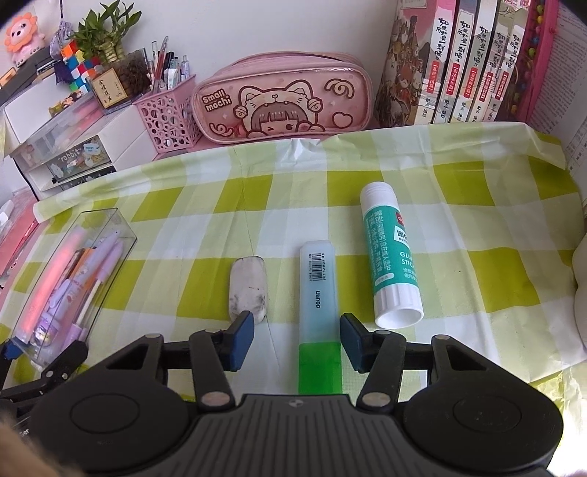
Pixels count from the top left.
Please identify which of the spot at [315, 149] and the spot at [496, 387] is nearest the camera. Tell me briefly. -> The spot at [496, 387] sits closer.
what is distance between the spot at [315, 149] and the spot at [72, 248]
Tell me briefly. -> Roughly 11.0 inches.
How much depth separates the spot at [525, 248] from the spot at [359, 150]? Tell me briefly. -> 3.5 inches, approximately.
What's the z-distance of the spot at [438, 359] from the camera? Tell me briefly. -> Approximately 2.8 inches.
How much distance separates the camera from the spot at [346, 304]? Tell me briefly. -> The spot at [346, 304] sits about 6.9 inches away.
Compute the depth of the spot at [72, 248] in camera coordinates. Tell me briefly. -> Approximately 8.4 inches.
